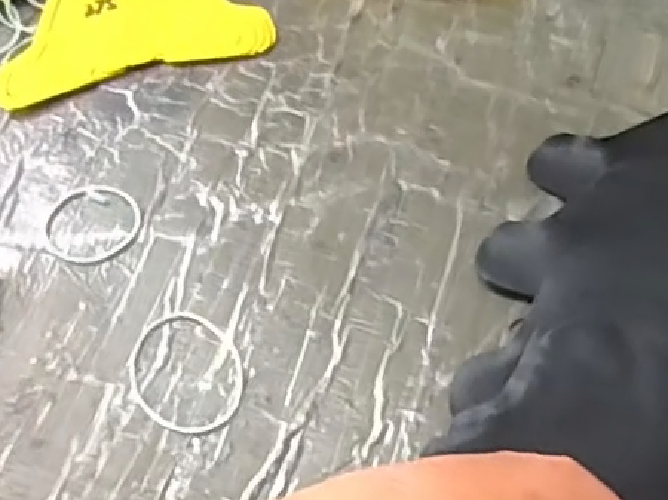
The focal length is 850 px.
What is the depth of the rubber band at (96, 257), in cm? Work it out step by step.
Opposite edges: (44, 225), (142, 225)
Actual size ≈ 4.9 cm
Size in the image = 142 − 44 = 98 px
Depth = focal length × actual size ÷ size in the image = 850 × 4.9 ÷ 98 = 42.5 cm
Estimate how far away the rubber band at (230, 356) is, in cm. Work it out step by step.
Opposite edges: (188, 311), (188, 436)
Actual size ≈ 5.6 cm
Size in the image = 436 − 311 = 125 px
Depth = focal length × actual size ÷ size in the image = 850 × 5.6 ÷ 125 = 38.1 cm
